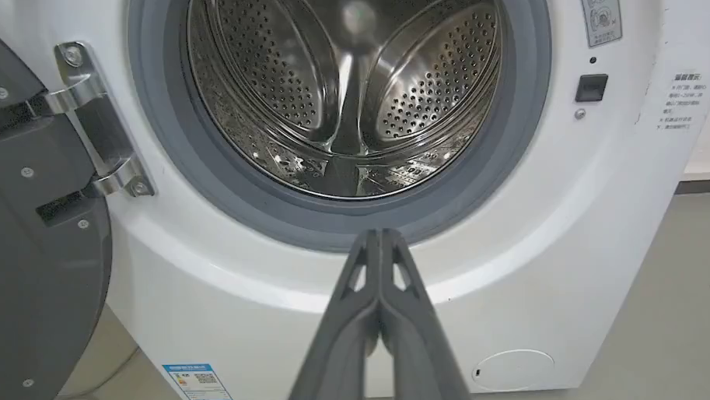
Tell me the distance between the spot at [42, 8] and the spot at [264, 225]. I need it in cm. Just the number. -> 24.4
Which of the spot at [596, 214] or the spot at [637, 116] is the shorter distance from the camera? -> spot at [637, 116]
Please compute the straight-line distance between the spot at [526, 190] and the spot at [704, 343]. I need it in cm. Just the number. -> 55.7
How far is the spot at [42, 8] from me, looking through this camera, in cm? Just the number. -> 29.8
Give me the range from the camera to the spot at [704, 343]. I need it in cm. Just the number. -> 58.3
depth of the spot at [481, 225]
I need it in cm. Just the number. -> 38.7
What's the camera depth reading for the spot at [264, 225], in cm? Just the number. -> 40.6
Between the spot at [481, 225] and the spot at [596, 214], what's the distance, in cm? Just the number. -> 10.9
